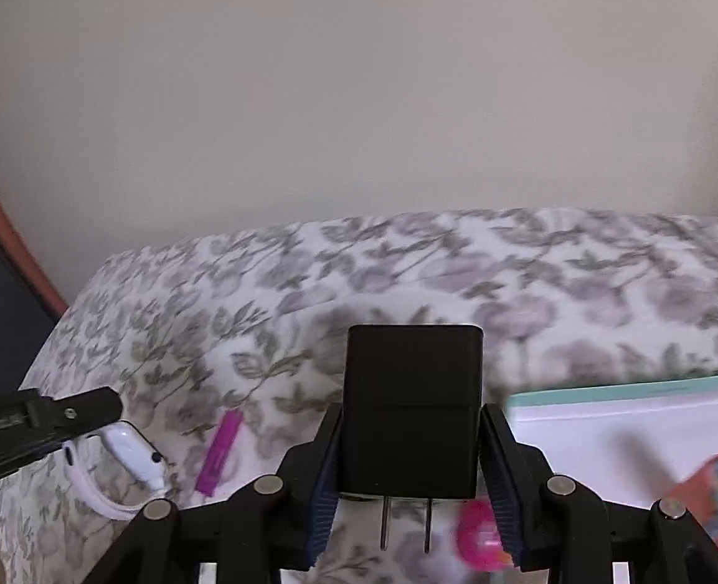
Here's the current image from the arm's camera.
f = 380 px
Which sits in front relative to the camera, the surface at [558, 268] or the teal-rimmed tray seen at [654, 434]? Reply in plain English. In the comparison between the surface at [558, 268] and the teal-rimmed tray seen at [654, 434], the closer to the camera is the teal-rimmed tray seen at [654, 434].
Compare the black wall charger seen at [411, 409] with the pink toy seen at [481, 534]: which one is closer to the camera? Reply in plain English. Looking at the black wall charger seen at [411, 409] and the pink toy seen at [481, 534], what sits nearer the lens is the black wall charger.
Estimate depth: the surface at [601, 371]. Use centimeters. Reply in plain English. The estimated depth of the surface at [601, 371] from the camera is 23.1 centimetres.
